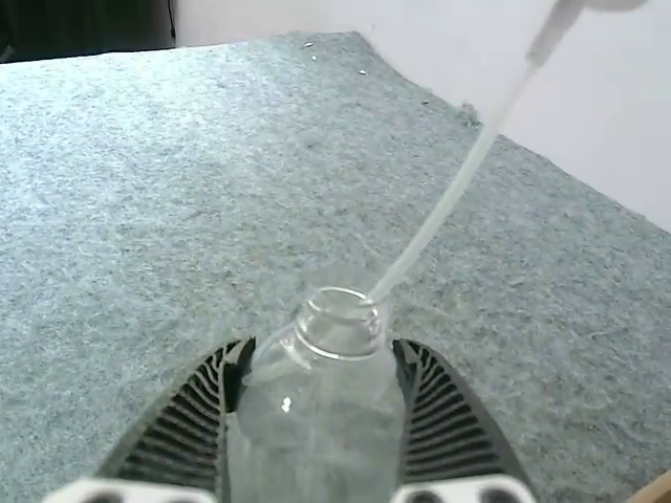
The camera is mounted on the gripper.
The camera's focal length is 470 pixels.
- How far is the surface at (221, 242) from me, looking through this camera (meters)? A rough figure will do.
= 0.30
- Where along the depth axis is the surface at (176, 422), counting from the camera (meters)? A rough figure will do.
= 0.09
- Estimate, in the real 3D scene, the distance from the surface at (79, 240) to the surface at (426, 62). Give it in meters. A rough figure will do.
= 0.41
